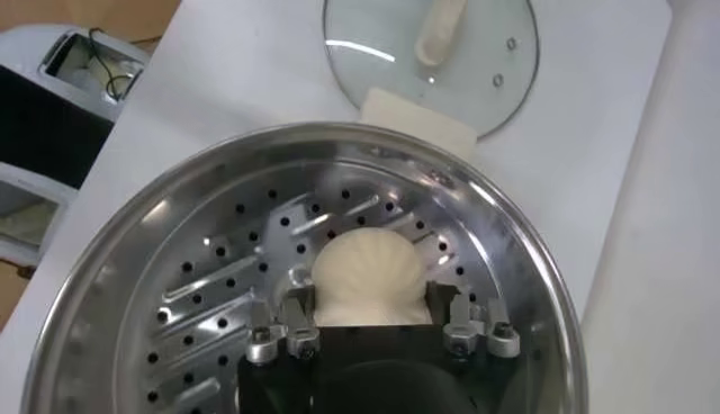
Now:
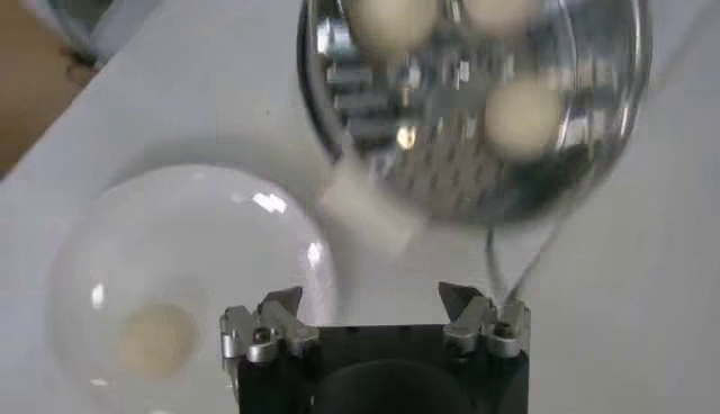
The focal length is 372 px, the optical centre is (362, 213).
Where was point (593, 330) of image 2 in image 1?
out of view
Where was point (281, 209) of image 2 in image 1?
out of view
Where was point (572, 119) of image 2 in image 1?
hidden
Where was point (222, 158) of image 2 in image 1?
out of view
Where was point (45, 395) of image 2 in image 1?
out of view
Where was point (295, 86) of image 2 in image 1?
hidden
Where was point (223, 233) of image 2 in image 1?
out of view
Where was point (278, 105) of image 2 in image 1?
hidden
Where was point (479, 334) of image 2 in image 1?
on the gripper
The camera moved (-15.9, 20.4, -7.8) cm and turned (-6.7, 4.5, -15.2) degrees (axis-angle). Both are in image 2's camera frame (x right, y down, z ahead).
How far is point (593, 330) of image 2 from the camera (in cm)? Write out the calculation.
Same point in image 1: out of view, so can't triangulate
Depth ≈ 54.7 cm
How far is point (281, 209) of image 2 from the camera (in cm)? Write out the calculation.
Same point in image 1: out of view, so can't triangulate
Depth ≈ 44.8 cm
